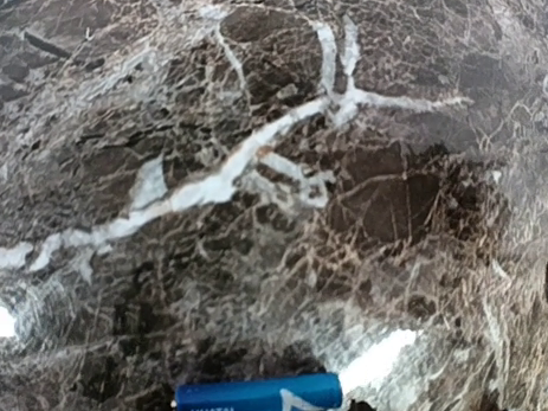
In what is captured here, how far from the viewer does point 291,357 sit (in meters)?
0.103

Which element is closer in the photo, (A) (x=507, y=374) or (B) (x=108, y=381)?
(B) (x=108, y=381)

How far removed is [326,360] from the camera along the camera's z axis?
105 millimetres

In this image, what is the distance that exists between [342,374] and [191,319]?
4.5 centimetres

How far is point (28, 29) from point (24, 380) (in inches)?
3.78

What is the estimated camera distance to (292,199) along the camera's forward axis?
0.106 meters

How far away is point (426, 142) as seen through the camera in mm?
117

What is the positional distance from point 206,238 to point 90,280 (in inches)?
1.23

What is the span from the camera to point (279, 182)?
4.15 inches

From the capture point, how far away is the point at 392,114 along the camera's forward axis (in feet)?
0.377

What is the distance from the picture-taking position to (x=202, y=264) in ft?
0.326

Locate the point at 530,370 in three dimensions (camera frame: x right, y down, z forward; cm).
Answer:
(9.8, 6.1, 12.5)

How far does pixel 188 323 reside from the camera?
0.098 metres

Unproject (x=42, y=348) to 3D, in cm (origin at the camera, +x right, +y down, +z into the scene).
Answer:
(-5.9, 3.7, 8.8)

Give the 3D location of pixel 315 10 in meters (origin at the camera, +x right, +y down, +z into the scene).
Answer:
(0.013, -0.058, 0.112)

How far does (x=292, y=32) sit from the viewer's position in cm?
10.9

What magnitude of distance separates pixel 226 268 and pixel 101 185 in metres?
0.038

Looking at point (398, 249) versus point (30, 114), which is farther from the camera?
point (398, 249)

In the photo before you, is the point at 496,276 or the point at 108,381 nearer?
the point at 108,381

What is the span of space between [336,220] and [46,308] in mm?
79
